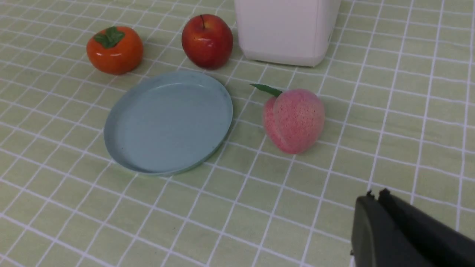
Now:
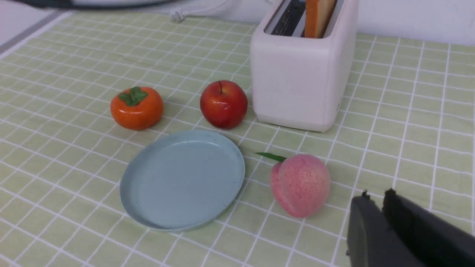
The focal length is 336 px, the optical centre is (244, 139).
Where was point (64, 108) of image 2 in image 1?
[39, 55]
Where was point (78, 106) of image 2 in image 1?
[53, 52]
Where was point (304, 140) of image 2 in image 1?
[294, 77]
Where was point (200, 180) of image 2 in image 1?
[187, 123]
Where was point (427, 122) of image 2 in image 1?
[422, 51]
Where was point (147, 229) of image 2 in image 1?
[136, 174]
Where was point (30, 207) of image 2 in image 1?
[14, 159]
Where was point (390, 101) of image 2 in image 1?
[383, 31]
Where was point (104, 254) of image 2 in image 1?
[94, 201]
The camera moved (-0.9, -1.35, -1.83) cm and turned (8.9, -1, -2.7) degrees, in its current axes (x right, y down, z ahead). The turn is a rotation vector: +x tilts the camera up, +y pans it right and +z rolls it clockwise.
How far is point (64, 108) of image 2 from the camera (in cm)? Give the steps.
Same point in image 1: (39, 55)
Lens distortion: small
Without the rotation = (39, 55) rotated by (-8.9, 1, 2.7) degrees = (55, 100)
Disparity in x = 55 - 64 = -9 px, too small to triangulate
Depth ~ 69.7 cm
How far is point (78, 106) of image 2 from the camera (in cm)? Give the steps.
Same point in image 1: (53, 52)
Lens distortion: small
Without the rotation = (53, 52) rotated by (-8.9, 1, 2.7) degrees = (69, 98)
Disparity in x = 69 - 78 = -9 px, too small to triangulate
Depth ~ 69.4 cm
